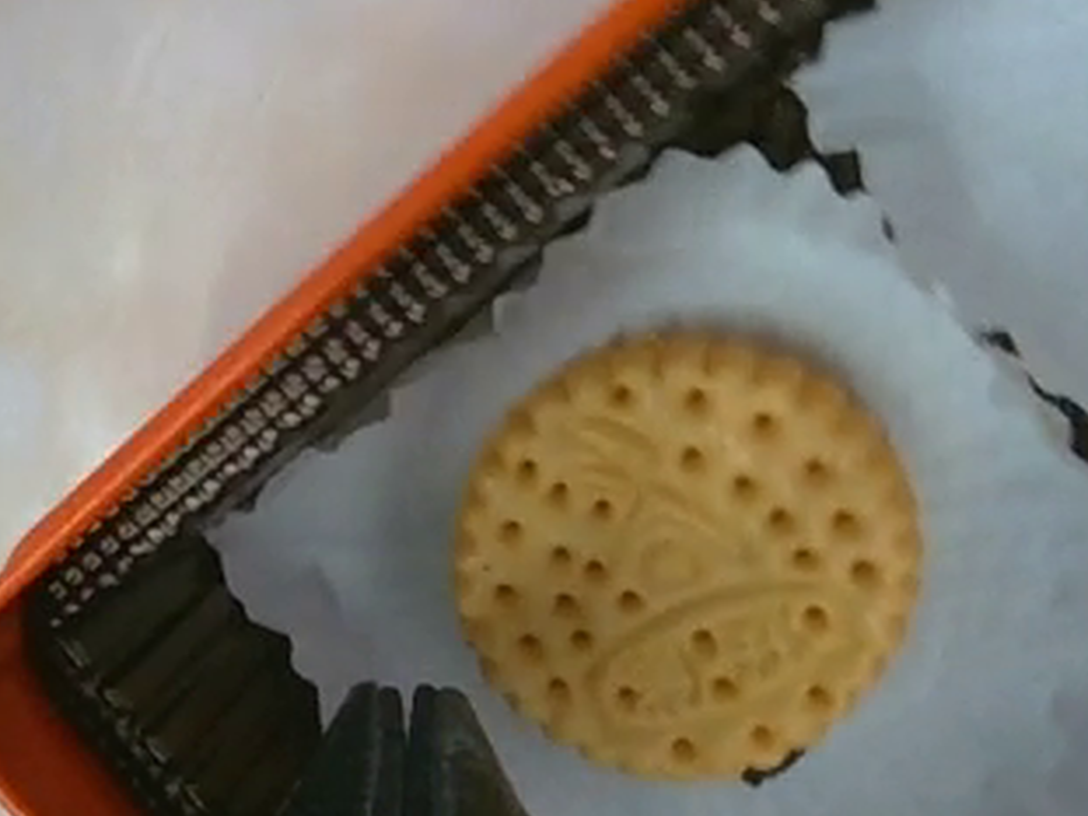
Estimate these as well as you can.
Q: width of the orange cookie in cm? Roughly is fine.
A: Somewhere near 5 cm.
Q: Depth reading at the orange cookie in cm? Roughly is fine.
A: I'd estimate 16 cm.
